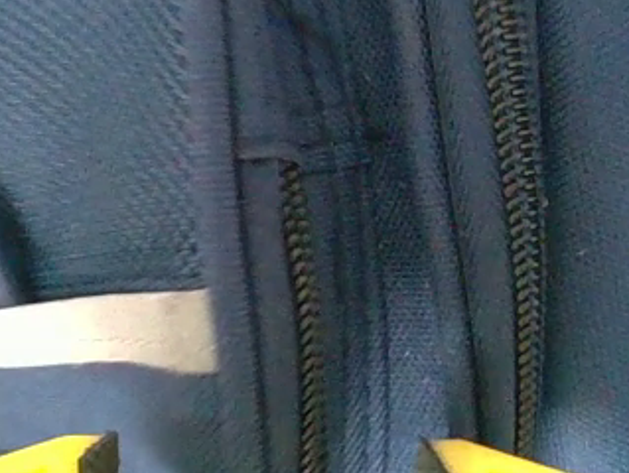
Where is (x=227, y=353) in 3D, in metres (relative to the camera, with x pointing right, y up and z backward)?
(-0.010, -0.014, -0.093)

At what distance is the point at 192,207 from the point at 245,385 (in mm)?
22

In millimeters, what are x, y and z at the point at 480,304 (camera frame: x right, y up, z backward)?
(20, -8, -98)

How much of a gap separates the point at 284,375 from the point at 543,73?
0.048 meters

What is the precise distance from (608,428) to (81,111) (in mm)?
81

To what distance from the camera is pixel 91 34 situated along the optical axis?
0.095 meters

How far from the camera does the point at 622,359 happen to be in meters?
0.103

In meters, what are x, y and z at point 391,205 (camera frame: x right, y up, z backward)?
(0.010, 0.004, -0.099)

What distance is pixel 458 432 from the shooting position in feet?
0.335

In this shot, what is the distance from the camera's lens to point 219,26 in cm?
8.5

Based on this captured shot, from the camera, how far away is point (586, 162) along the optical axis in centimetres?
9.6

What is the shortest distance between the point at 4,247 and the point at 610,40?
91 mm

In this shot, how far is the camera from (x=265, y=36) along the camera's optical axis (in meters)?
0.089

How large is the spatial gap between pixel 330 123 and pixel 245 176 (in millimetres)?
13

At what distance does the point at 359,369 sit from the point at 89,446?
0.036 metres

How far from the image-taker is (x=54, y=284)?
116 mm

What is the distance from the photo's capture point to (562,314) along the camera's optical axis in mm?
103

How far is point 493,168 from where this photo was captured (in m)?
0.093
